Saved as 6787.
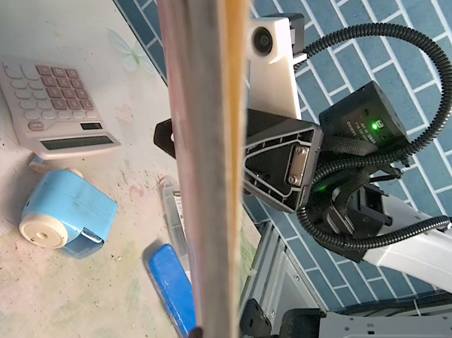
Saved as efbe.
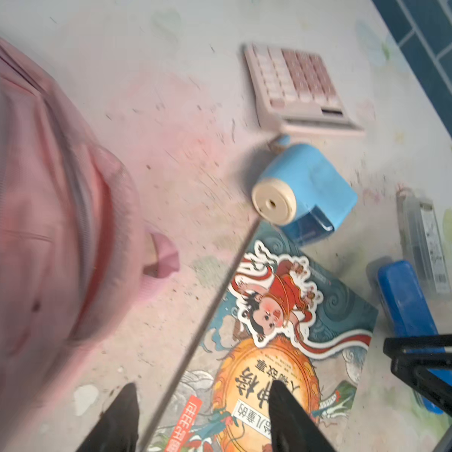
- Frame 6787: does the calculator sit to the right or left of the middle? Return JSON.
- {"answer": "left"}
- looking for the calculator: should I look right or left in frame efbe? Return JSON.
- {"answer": "right"}
